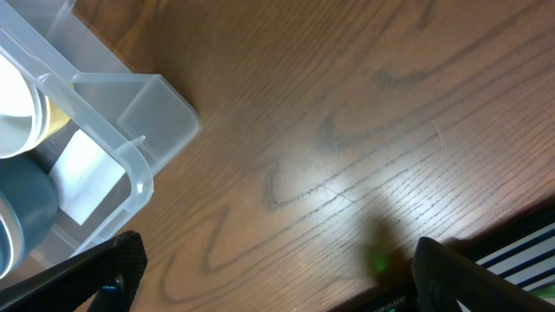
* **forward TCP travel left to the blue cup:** 7.1 in.
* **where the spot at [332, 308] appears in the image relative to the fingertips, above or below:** Below.
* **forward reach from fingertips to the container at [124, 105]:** 8.6 in.
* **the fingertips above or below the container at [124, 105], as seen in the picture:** Below.
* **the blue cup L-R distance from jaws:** 10.4 in left.
